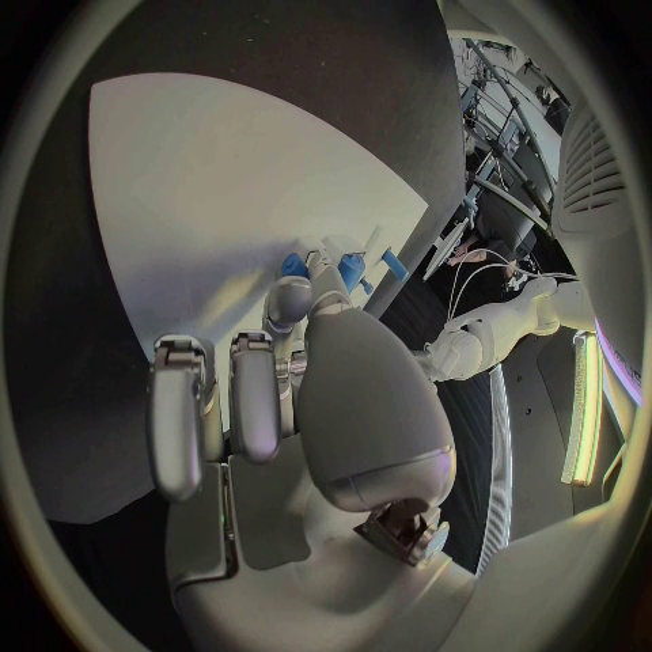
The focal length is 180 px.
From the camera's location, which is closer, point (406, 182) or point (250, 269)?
point (250, 269)

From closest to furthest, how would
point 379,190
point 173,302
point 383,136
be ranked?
point 173,302
point 383,136
point 379,190

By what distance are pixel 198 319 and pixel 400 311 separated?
1903 mm

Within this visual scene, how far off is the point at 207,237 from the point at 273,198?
0.039 m

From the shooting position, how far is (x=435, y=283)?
220.2cm

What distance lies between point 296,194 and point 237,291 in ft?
0.203

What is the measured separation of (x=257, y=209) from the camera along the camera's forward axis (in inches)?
3.36

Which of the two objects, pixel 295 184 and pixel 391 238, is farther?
pixel 391 238

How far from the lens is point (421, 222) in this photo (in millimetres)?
302

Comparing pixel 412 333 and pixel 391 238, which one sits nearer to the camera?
pixel 391 238

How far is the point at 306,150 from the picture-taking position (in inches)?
3.16

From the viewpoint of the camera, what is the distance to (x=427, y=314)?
1988 mm

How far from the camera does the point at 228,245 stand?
0.086 m

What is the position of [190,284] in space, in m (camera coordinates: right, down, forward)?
(-0.070, -0.018, 0.083)

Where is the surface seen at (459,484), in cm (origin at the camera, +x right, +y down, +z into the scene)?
(118.8, 109.1, 105.7)

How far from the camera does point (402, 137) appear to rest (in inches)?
4.56

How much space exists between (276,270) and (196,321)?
62 millimetres

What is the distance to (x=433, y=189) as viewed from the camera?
238 millimetres

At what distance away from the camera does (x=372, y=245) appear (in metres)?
0.207

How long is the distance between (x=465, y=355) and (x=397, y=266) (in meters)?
0.223

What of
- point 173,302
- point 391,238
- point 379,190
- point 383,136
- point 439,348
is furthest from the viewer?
point 439,348

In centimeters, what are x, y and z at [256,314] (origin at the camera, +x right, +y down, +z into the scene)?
(-5.3, -0.7, 14.3)

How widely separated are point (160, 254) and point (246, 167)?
1.98 inches
